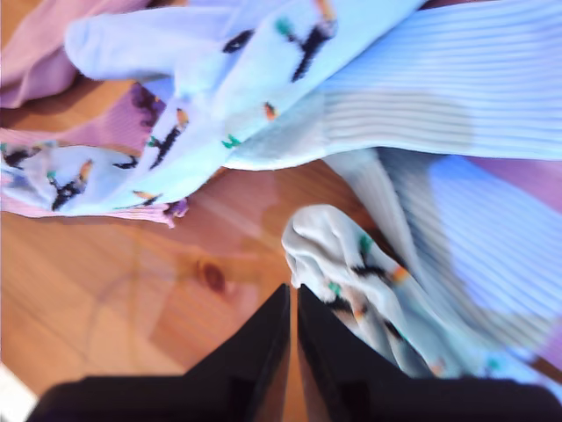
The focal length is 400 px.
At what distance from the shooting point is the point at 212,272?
0.713 feet

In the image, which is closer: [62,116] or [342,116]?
[342,116]

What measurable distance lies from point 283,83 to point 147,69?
0.245ft

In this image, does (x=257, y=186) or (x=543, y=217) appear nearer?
(x=543, y=217)

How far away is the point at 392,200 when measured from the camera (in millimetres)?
158

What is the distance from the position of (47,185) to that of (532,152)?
0.655ft

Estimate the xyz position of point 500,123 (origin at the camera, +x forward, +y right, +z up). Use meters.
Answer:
(0.147, 0.079, 0.033)

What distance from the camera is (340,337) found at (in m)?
0.09

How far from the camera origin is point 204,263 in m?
0.22

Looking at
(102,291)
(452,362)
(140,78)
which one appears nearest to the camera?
(452,362)

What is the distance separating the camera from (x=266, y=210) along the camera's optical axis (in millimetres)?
206

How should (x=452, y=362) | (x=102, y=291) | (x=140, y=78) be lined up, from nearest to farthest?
(x=452, y=362), (x=140, y=78), (x=102, y=291)

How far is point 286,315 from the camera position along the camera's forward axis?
108 millimetres

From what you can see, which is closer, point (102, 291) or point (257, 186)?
point (257, 186)

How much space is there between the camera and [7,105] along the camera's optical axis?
0.856 feet

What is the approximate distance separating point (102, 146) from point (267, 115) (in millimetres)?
107

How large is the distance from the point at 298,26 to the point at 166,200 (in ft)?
0.29

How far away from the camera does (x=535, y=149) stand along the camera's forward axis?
0.14 metres

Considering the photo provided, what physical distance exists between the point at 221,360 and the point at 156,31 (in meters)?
0.16

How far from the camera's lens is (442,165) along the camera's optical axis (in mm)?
164

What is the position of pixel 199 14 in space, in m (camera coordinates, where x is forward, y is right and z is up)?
(0.176, -0.038, 0.087)

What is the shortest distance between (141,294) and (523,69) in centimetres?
21.8

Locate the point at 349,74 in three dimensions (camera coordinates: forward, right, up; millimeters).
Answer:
(158, 25, 55)
